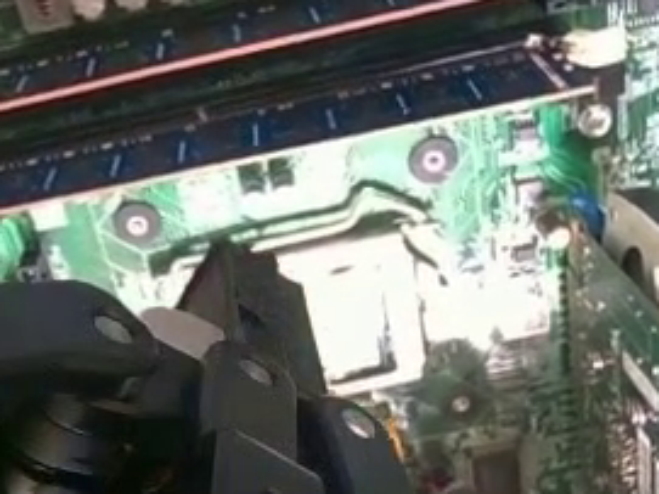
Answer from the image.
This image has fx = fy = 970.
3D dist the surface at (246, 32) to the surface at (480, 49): 5.2 cm
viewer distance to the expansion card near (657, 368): 20.9 cm
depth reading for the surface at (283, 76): 21.7 cm
